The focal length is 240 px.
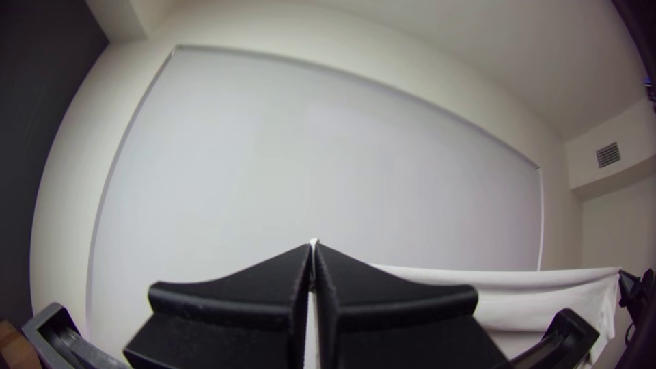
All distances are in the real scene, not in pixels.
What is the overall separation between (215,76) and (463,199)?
3.129 ft

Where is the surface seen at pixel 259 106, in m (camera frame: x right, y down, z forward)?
(-0.168, -0.254, 0.696)

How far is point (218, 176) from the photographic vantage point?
636 millimetres

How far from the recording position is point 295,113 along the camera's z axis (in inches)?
27.52

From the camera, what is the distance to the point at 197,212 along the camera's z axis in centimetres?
60.9

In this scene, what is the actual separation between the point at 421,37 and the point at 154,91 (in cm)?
118.0

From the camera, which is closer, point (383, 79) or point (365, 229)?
point (365, 229)

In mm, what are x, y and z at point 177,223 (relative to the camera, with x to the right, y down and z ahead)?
(-391, 105, 596)

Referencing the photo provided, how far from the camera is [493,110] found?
0.810 meters

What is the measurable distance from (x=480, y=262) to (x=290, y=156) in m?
0.732

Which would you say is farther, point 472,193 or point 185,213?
point 472,193

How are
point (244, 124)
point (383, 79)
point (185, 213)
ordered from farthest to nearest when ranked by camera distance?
point (383, 79)
point (244, 124)
point (185, 213)

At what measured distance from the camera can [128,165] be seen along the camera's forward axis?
24.38 inches

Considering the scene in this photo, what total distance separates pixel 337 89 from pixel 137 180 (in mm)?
729

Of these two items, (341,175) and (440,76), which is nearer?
(341,175)

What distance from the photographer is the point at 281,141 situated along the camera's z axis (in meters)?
0.674

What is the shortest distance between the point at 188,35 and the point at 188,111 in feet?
1.450

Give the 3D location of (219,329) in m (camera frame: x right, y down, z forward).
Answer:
(-0.019, 0.028, 0.038)

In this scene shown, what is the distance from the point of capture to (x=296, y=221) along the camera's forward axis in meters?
0.624

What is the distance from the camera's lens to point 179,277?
0.561 metres

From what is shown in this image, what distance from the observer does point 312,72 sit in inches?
29.31

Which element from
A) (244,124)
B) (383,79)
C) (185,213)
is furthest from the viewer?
(383,79)

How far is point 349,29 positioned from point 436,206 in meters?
0.776
